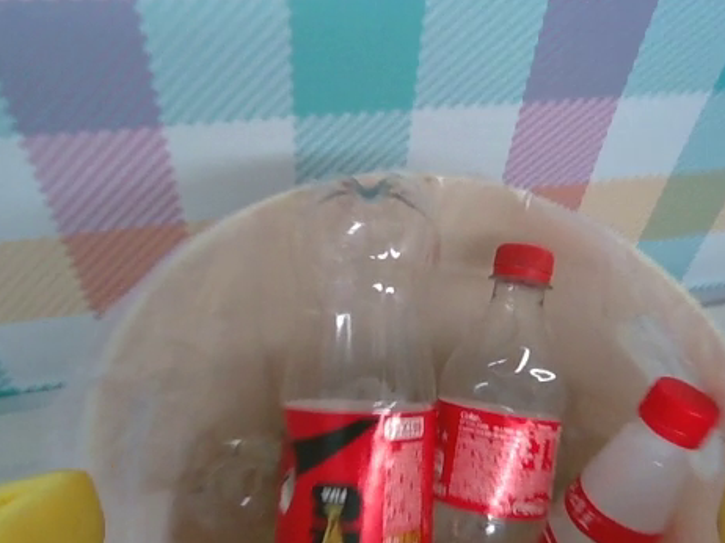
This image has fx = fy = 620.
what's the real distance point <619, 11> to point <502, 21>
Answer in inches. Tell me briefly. Roughly 3.5 inches in a straight line.
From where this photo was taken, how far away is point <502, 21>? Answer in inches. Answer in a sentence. It's about 16.3 inches away.
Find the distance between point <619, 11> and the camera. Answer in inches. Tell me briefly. Approximately 16.7 inches.
